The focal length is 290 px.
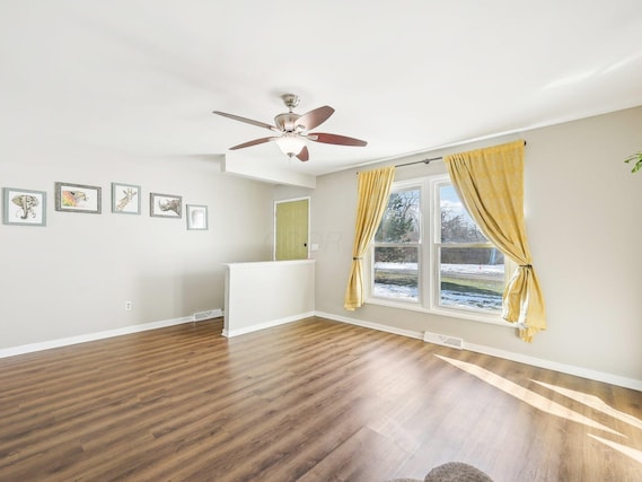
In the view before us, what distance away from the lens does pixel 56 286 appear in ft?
12.8

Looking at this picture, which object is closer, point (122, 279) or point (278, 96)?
point (278, 96)

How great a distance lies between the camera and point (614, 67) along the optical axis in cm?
201

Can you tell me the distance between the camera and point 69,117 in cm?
305

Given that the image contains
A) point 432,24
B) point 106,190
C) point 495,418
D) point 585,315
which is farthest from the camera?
point 106,190

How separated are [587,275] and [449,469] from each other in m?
2.99

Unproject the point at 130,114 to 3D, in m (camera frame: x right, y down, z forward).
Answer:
(-1.87, -1.24, 2.96)

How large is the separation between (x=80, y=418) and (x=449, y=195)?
4.32 meters

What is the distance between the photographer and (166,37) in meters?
1.83

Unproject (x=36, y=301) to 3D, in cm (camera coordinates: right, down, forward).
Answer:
(-350, 76, 377)

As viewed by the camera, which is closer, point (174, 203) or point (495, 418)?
point (495, 418)

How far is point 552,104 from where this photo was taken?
2.55 metres

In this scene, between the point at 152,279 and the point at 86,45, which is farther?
the point at 152,279

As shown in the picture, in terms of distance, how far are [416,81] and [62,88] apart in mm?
2855

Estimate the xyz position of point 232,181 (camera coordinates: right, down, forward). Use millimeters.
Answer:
(-1640, -1127, 5570)

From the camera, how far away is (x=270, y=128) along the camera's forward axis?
239 centimetres

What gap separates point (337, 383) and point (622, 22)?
128 inches

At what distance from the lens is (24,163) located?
12.2 feet

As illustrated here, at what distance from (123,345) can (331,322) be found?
2912mm

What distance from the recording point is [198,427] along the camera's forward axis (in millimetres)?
2132

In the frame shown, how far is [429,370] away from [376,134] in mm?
2659

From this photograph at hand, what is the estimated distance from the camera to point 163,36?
182 cm

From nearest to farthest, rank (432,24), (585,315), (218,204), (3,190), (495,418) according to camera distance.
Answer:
(432,24), (495,418), (585,315), (3,190), (218,204)
